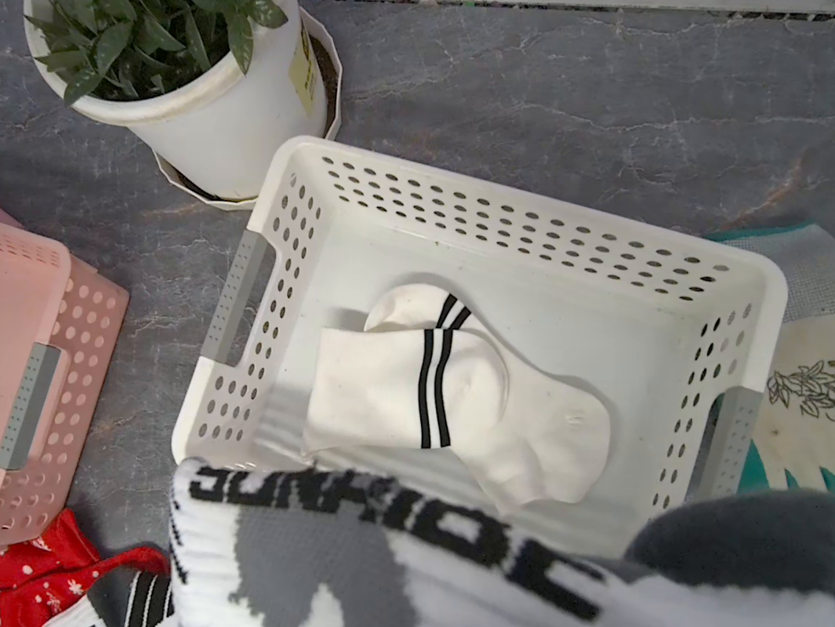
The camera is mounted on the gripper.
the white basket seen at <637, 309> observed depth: 350 millimetres
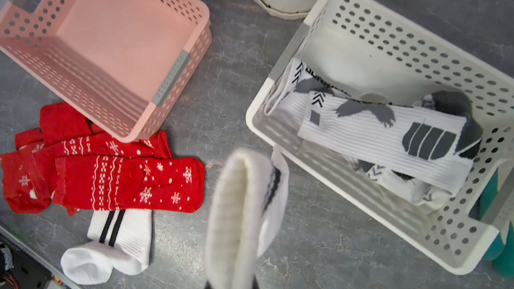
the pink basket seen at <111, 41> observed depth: 423 millimetres
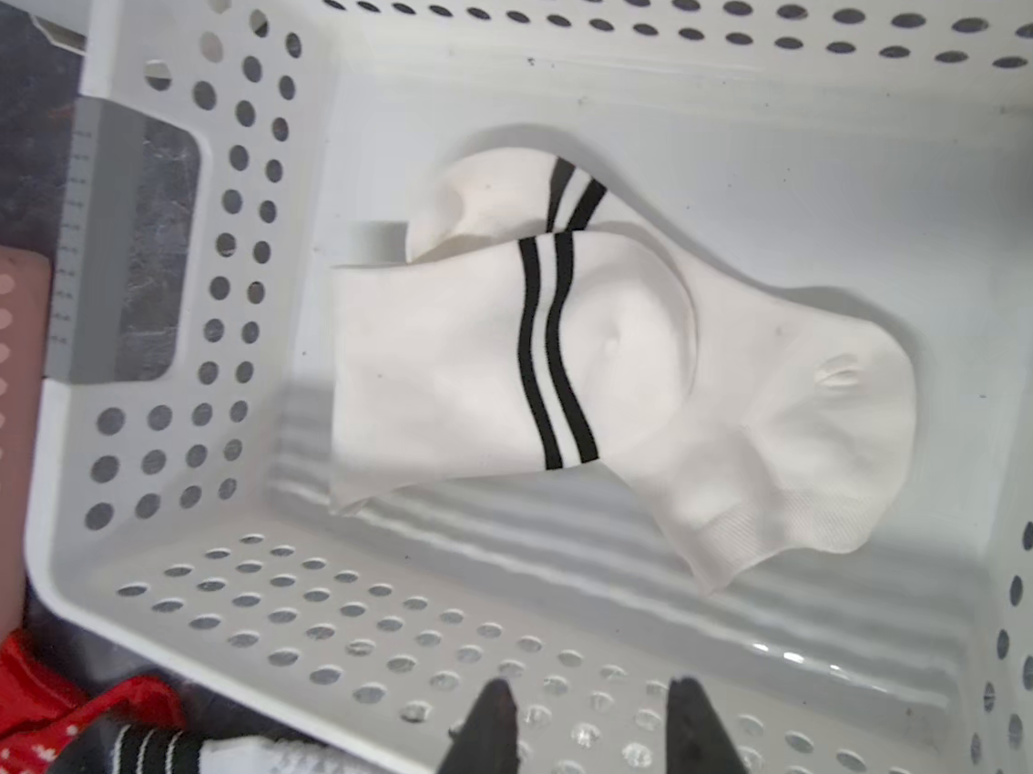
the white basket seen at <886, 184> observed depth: 190 millimetres
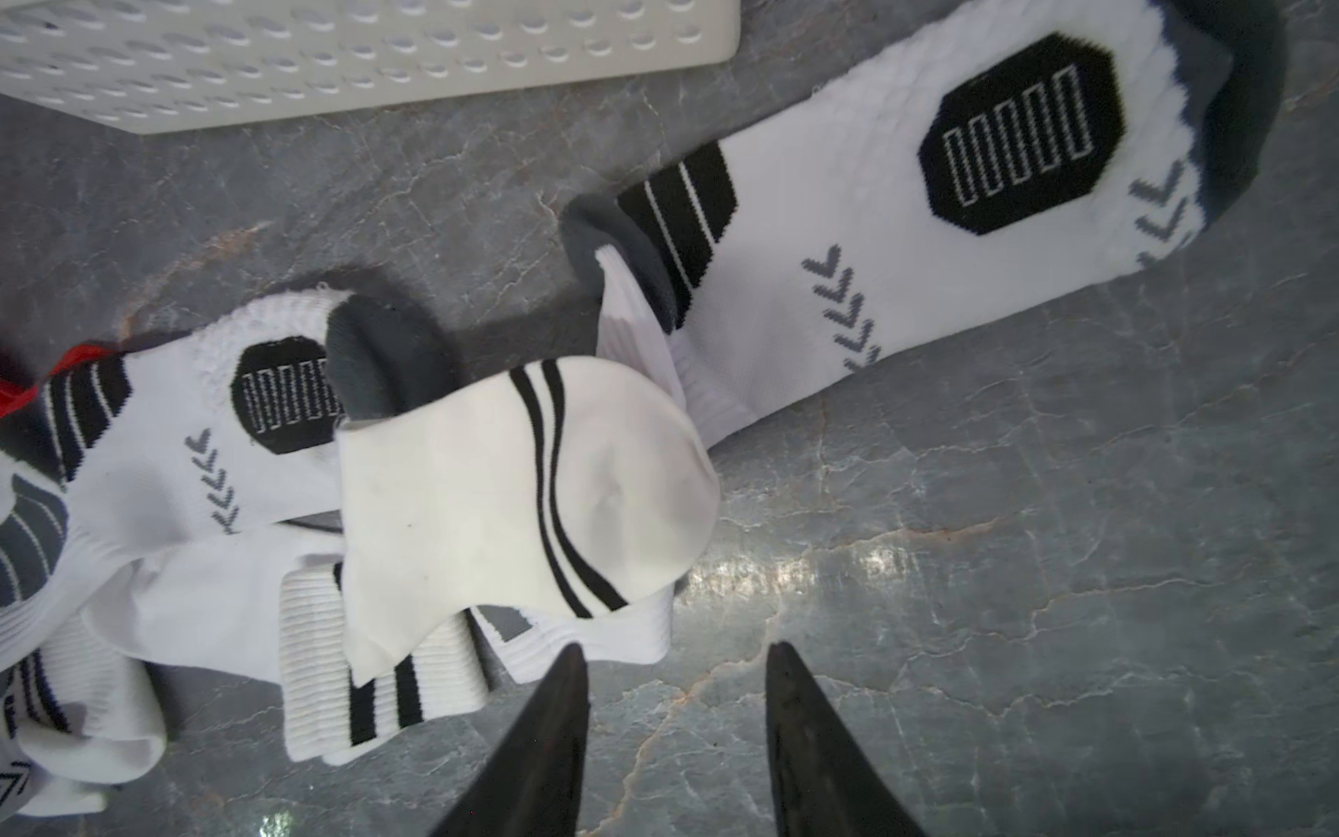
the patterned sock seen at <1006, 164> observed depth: 148 millimetres
